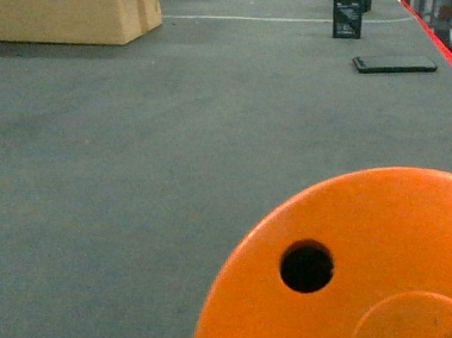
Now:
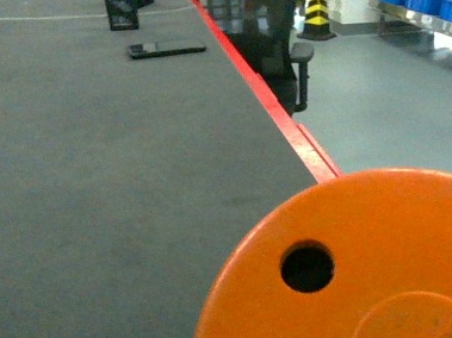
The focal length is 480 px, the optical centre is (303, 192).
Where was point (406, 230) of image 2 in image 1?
moved
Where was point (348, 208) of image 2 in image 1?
moved
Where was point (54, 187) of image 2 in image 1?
hidden
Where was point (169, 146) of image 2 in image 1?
hidden
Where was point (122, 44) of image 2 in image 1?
[345, 54]
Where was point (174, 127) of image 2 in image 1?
[414, 160]
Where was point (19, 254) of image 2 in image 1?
hidden
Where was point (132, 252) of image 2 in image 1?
hidden
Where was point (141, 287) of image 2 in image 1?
out of view
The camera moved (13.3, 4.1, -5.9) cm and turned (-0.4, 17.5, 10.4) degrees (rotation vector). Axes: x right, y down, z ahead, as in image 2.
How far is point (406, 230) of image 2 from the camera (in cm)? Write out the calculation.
In image 1: it moved, so can't triangulate
Estimated depth ≈ 8.2 cm
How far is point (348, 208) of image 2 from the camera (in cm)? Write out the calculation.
In image 1: it moved, so can't triangulate
Estimated depth ≈ 8.4 cm
